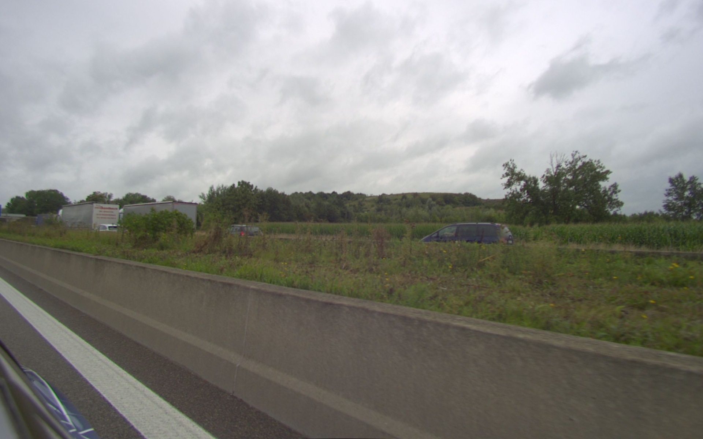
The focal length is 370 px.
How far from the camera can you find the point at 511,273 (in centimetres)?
383

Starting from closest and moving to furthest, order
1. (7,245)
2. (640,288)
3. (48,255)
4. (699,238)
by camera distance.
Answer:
1. (640,288)
2. (48,255)
3. (7,245)
4. (699,238)

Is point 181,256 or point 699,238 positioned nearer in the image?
point 181,256

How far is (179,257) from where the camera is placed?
6464mm

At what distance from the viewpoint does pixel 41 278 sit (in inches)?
332

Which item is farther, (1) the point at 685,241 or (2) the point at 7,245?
(1) the point at 685,241

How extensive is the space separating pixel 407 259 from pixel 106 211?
1693 inches

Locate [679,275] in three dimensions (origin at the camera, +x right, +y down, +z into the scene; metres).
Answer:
(3.26, 0.54, 3.58)

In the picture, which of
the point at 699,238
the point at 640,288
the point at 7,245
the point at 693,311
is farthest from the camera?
the point at 699,238

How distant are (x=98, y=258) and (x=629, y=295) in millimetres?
7339

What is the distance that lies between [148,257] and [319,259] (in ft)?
11.3

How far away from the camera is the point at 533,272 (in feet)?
12.6

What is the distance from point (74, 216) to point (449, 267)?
52658 mm

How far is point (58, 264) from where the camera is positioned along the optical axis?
776 centimetres

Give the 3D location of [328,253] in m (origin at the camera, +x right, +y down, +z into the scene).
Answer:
(-0.29, 0.59, 6.35)

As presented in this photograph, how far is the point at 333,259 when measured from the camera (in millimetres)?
6068

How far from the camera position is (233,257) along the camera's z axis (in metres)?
6.43

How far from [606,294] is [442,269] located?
170 cm

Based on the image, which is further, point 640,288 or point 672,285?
point 672,285

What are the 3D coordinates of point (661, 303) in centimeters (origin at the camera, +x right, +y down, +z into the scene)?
(236, 62, 273)

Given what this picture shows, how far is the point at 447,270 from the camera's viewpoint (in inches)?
172

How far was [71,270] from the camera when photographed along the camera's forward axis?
712 cm

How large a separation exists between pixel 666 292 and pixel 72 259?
8.98 meters
